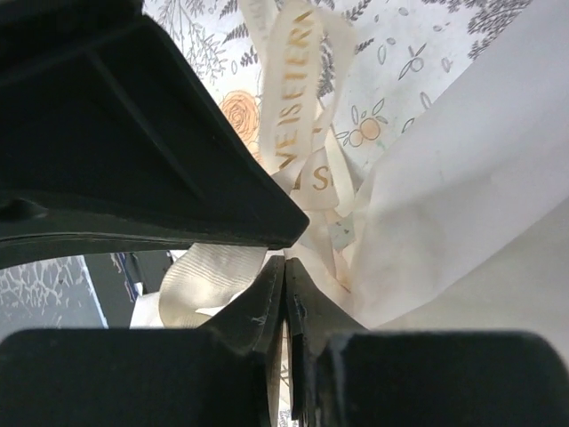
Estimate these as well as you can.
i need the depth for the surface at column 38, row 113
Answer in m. Maybe 0.096 m.
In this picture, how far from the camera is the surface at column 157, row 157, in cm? The camera is 10.7 cm from the surface at column 157, row 157.
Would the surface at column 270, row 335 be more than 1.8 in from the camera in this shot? Yes
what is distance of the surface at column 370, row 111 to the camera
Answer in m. 0.223 m, roughly.
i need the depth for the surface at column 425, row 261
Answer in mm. Estimated at 180 mm.
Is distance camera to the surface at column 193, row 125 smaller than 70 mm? No
